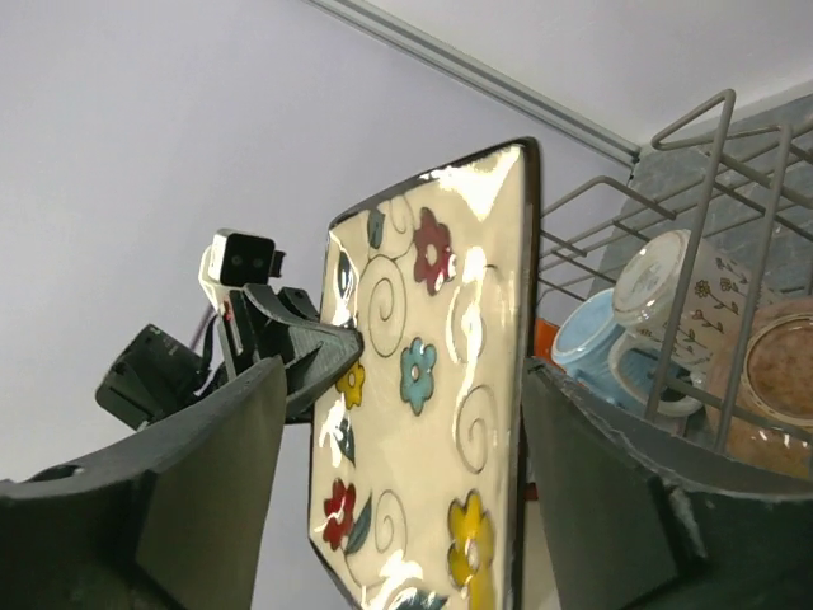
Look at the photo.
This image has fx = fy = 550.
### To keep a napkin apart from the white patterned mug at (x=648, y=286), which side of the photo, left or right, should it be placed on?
left

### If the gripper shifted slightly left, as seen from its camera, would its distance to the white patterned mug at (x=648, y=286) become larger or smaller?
larger

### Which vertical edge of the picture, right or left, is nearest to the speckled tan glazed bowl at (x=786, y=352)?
right

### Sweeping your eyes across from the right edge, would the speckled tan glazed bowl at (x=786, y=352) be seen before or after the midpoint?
before

